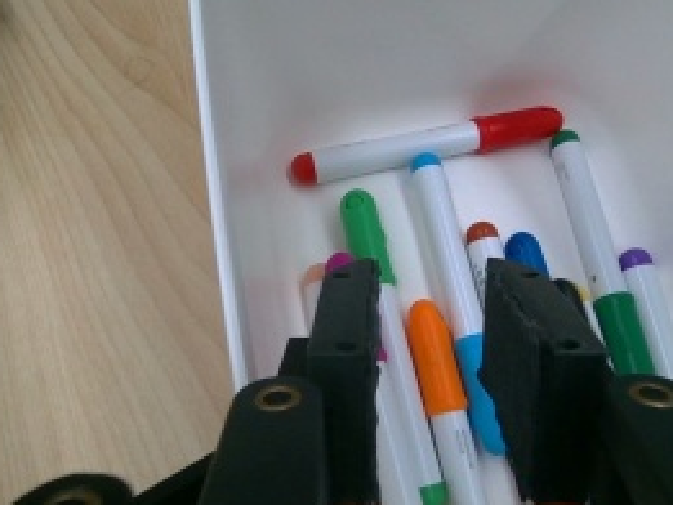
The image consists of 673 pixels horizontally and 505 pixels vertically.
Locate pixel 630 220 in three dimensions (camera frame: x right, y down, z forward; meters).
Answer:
(0.139, -0.015, 0.253)

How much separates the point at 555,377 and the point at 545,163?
0.23 meters

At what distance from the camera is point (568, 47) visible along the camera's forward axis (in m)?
0.24

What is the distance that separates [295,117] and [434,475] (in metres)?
0.16

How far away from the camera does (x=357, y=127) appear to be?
0.27 metres

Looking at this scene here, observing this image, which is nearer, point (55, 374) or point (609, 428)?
point (609, 428)

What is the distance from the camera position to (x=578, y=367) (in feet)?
0.23

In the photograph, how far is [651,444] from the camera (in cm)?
5.8

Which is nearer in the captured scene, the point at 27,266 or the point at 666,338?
the point at 666,338

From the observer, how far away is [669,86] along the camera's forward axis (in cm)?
21.8

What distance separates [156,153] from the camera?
0.916ft

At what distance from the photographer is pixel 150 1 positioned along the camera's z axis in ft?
1.04

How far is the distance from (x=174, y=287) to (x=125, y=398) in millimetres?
50

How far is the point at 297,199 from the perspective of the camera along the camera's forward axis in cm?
26.2

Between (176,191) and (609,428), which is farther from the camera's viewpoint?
(176,191)

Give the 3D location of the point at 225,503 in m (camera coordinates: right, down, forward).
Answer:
(-0.010, 0.024, 0.054)

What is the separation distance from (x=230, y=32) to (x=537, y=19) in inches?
5.27
